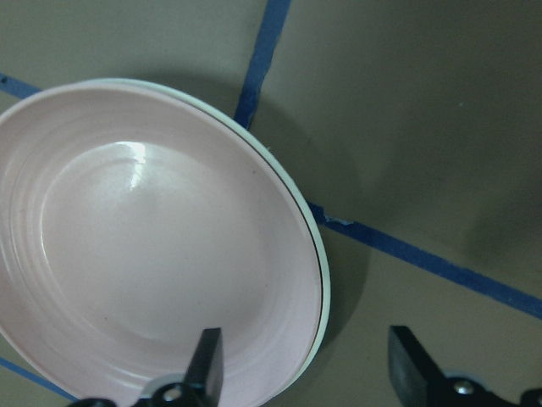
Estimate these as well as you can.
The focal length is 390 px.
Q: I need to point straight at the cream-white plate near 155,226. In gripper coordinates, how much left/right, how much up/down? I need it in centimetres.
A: The gripper should go 8 centimetres left and 4 centimetres up.
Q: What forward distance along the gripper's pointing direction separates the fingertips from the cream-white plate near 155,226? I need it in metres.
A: Around 0.07 metres to go.
